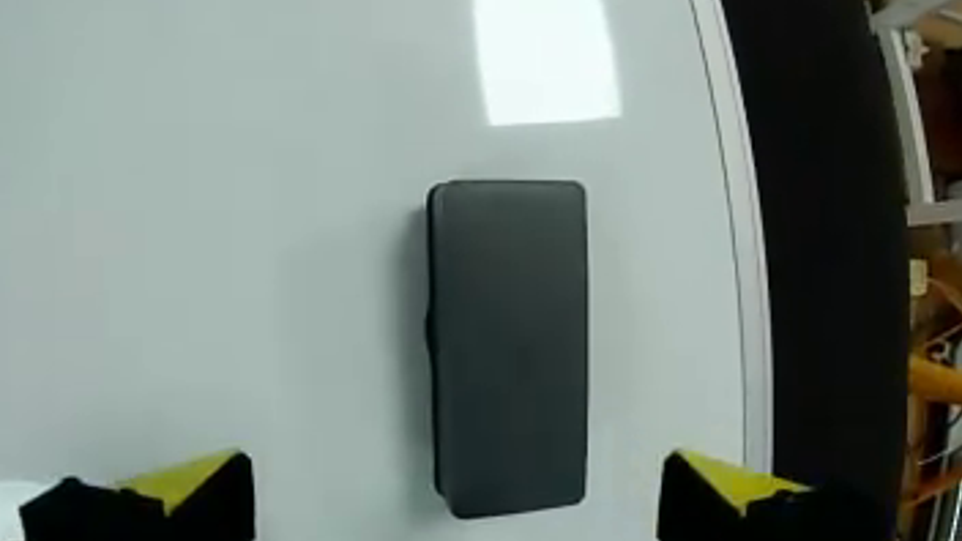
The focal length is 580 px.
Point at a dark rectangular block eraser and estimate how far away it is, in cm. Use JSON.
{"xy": [504, 239], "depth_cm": 17.7}
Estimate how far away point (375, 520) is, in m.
0.206
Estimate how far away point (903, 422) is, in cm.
24.6
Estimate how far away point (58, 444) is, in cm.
18.9
